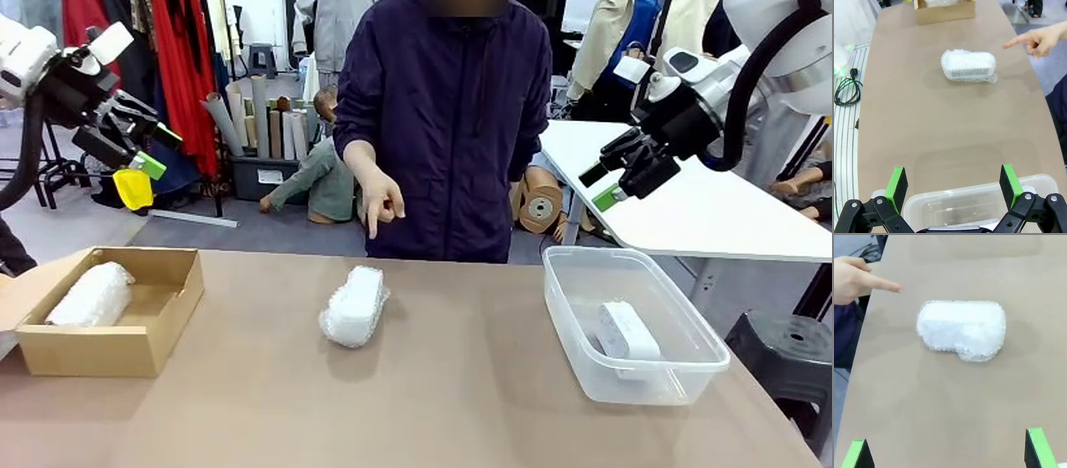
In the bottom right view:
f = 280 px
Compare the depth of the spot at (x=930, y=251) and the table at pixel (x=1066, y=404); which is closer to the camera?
The table at pixel (x=1066, y=404).

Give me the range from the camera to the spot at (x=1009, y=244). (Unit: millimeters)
~666 mm.

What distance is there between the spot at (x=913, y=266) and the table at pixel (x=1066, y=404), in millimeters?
~476 mm.

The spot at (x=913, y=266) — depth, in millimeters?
~679 mm.

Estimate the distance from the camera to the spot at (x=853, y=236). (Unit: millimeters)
~2366 mm.

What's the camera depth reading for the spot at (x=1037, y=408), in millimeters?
~457 mm.

